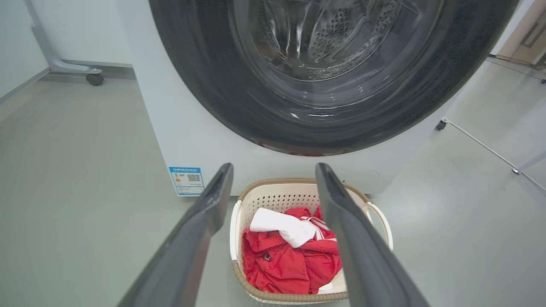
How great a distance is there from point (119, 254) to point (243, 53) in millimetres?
522

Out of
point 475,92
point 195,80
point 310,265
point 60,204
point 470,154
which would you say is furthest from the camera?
point 475,92

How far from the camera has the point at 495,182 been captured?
89.3 cm

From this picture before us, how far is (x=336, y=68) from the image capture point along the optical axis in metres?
0.386

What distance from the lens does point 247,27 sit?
0.310 m

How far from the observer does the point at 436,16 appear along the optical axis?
302mm

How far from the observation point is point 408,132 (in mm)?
475

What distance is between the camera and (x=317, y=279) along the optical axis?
16.82 inches

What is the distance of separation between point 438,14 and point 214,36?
13.33 inches

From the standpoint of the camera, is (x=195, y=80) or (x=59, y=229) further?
(x=59, y=229)

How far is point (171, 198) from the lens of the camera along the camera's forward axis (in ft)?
1.975

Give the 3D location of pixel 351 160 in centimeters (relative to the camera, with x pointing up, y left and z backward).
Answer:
(0.6, -19.8, -52.8)

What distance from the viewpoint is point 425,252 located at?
1.981 ft

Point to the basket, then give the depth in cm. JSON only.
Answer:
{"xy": [279, 197], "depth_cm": 50.7}

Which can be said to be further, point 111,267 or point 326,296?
point 111,267

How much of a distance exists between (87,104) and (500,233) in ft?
5.577

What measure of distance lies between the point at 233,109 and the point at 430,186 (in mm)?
848

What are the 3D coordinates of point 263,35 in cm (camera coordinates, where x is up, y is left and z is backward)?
(20.7, 1.5, -33.1)
